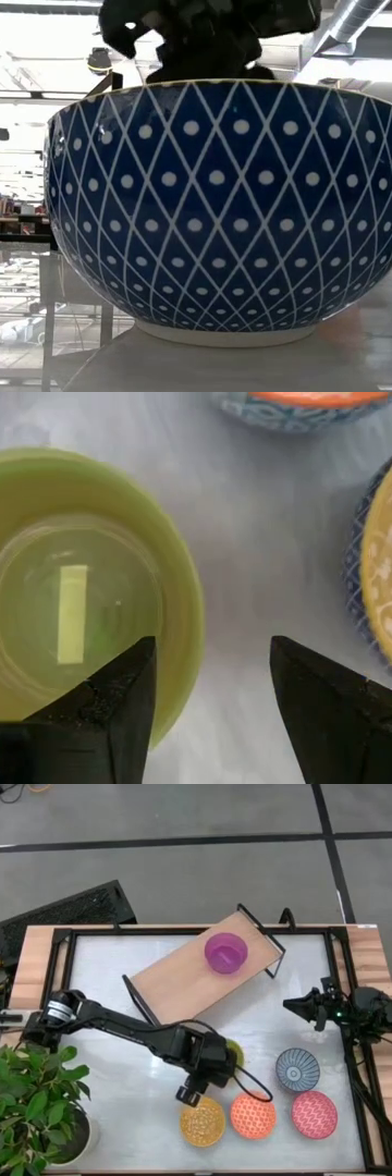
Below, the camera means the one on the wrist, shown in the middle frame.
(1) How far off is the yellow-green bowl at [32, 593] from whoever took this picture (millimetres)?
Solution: 159
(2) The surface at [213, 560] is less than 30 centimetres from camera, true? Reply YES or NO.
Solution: YES
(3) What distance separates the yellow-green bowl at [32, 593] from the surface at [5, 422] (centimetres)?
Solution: 9.2
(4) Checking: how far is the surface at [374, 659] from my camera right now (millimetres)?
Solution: 176
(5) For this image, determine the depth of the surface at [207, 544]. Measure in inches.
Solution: 6.9
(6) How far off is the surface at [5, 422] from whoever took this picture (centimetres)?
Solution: 17.6
